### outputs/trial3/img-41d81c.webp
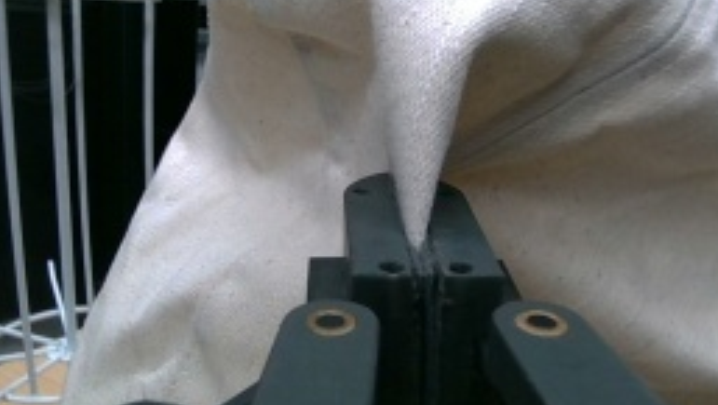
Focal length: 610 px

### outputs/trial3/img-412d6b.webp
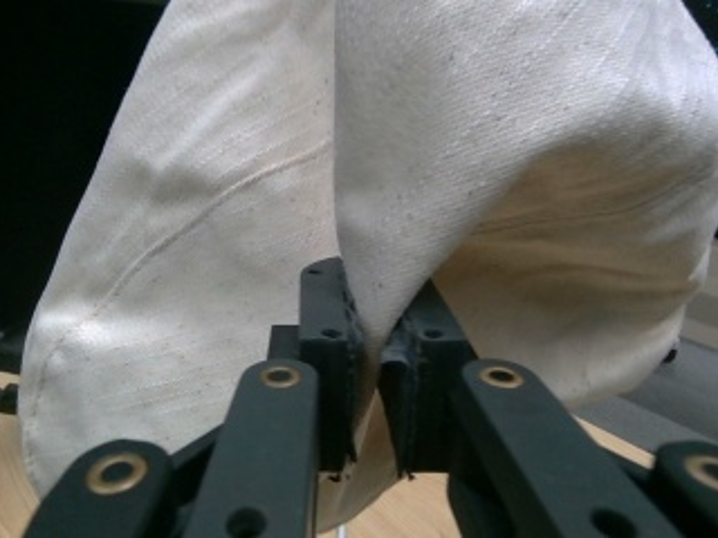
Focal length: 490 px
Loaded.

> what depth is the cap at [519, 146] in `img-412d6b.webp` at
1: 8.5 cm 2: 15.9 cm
1
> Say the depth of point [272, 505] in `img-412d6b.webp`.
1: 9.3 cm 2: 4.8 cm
2
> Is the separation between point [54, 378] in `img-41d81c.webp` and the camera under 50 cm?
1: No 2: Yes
1
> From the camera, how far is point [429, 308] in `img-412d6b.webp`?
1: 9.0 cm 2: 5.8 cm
1
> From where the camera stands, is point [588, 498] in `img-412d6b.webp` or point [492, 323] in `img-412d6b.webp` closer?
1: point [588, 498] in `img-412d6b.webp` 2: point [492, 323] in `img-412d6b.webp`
1
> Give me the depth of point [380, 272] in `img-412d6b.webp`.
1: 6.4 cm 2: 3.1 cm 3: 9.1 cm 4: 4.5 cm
3
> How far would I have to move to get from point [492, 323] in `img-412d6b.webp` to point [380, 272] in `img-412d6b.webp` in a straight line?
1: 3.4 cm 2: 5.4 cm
2
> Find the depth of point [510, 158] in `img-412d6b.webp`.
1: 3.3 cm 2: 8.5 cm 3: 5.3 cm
2
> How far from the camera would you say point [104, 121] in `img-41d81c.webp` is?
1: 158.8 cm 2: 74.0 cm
1
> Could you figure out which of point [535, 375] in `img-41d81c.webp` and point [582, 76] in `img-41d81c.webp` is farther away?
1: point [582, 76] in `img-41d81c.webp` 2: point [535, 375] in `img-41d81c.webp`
1
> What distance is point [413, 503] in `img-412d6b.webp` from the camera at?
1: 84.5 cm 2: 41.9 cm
2
